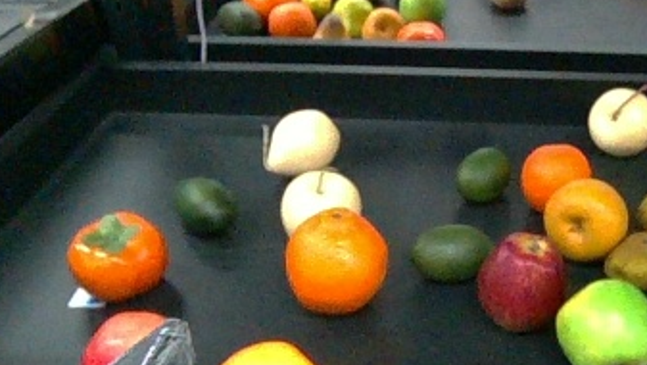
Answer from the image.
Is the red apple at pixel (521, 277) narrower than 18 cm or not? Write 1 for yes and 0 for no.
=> 1
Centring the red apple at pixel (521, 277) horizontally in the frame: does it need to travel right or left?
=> left
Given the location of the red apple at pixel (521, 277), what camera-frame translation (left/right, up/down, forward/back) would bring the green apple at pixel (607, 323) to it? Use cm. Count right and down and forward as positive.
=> -6.5, -3.1, 5.3
